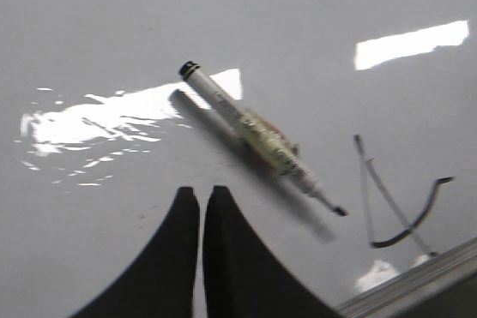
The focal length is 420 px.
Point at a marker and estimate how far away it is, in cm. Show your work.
Position in the image: (262, 135)
Endpoints: (185, 64), (346, 214)
Apparent size = sqrt((346 - 185)^2 + (214 - 64)^2) = 220 px
True size ≈ 14.5 cm
Depth = focal length * true size / apparent size = 420 * 14.5 / 220 = 27.7 cm
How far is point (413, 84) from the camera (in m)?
0.367
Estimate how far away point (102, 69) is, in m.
0.286
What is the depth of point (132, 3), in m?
0.320
